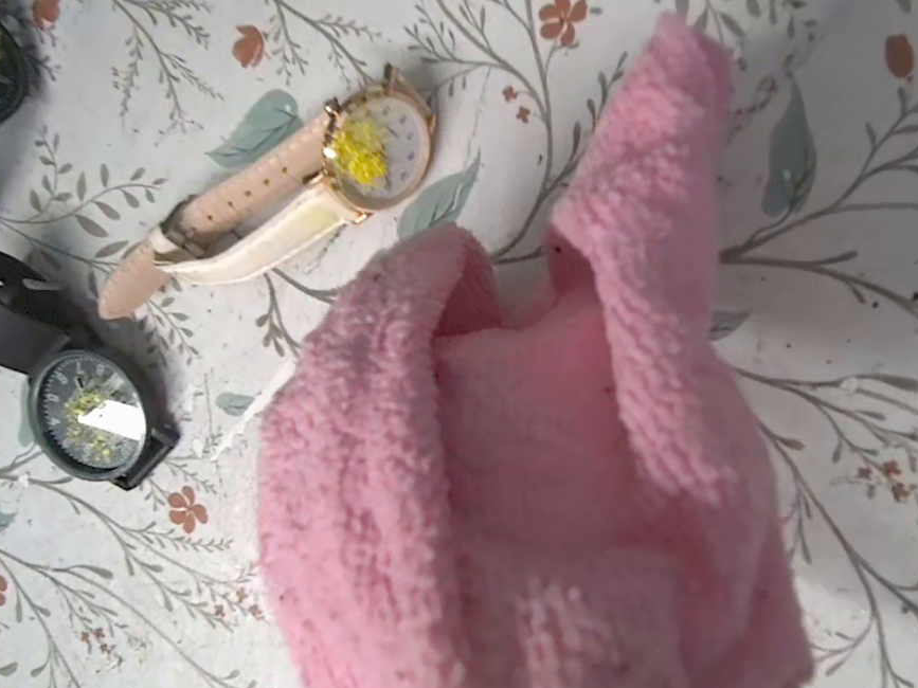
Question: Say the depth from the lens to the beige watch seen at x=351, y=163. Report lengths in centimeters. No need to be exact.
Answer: 19 cm

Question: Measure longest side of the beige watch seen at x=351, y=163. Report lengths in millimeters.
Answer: 116 mm

